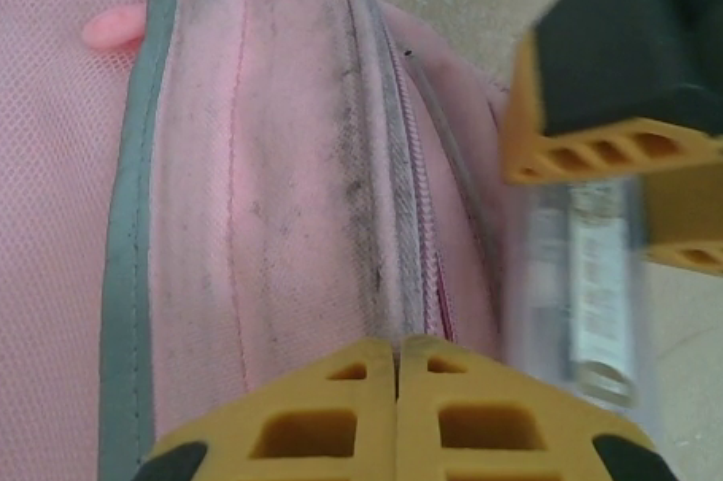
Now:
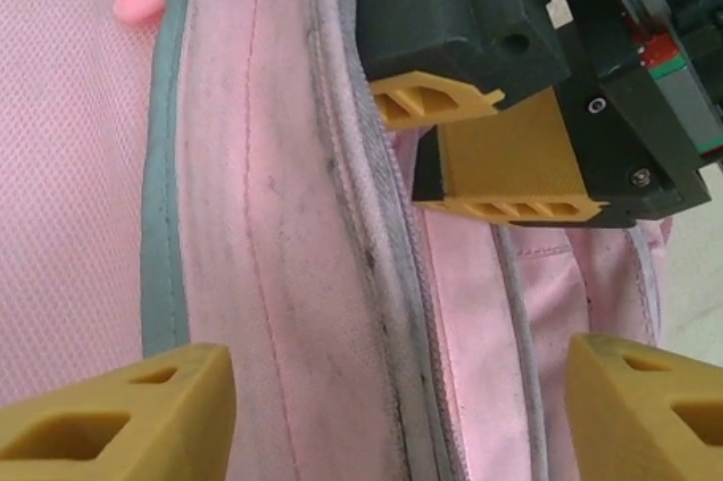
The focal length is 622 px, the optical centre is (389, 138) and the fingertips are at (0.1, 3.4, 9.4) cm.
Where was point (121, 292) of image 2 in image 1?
[77, 328]
